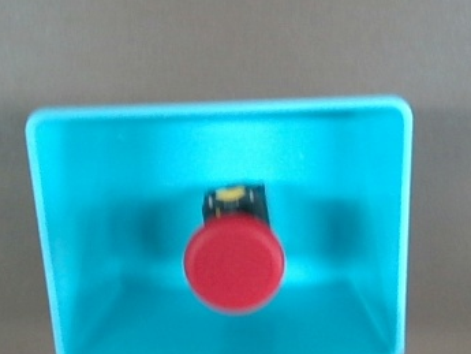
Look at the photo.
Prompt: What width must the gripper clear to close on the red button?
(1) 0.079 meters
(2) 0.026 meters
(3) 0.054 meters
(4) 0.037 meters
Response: 4

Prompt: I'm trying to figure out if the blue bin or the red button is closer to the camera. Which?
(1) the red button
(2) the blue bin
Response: 1

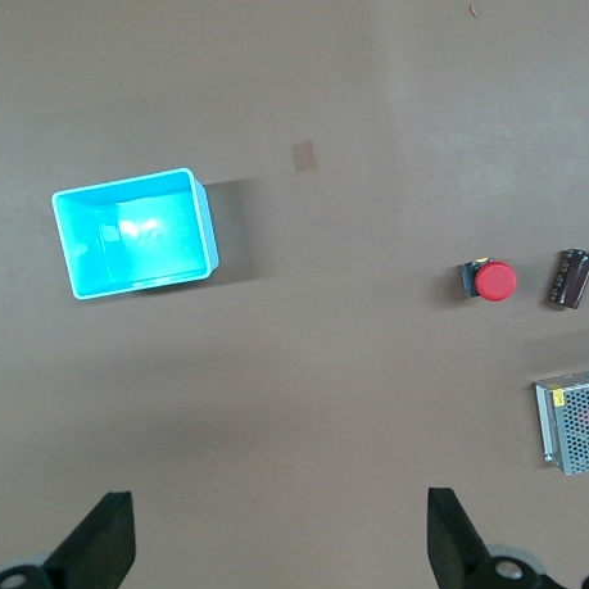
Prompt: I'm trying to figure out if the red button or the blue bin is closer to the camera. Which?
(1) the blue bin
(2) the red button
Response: 2

